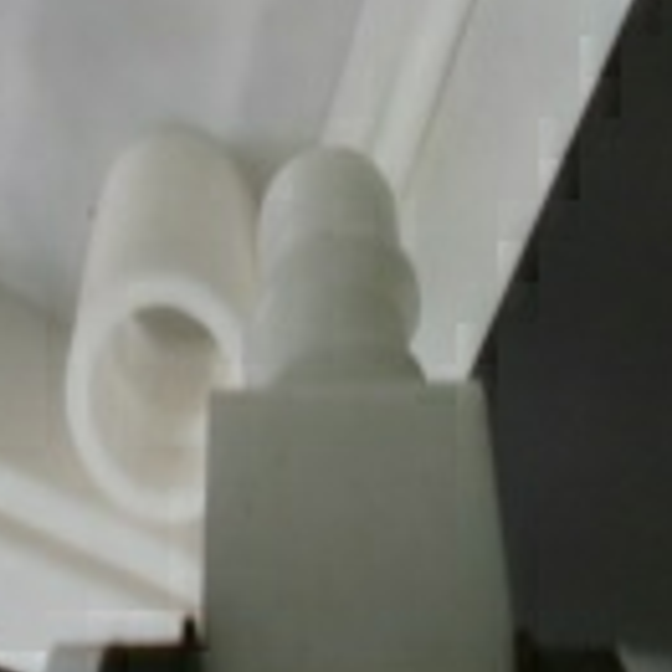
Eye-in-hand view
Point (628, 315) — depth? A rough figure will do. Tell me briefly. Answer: 175 mm.
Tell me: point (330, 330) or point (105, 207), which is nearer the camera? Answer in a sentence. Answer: It's point (330, 330).
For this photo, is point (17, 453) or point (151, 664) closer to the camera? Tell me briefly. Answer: Should be point (151, 664).
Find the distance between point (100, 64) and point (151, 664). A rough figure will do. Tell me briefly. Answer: approx 88 mm
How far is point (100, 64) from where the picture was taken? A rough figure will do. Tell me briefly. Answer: About 143 mm from the camera.
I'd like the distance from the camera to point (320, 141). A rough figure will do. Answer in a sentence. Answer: It's roughly 151 mm from the lens.
